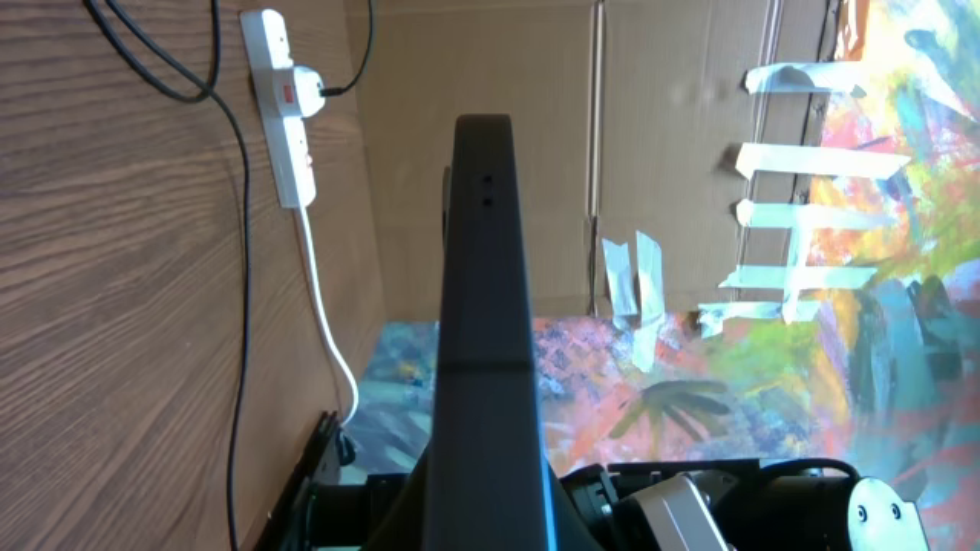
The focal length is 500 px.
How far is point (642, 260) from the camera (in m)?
1.033
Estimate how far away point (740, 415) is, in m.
1.201
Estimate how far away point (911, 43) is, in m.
0.878
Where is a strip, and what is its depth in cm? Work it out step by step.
Location: (829, 161)
Opposite edges: (737, 161), (908, 161)
Size in the image = 908 - 737 = 171 px
Physical size ≈ 34.0 cm
Distance = focal length × physical size / size in the image = 500 × 34.0 / 171 = 99.4 cm
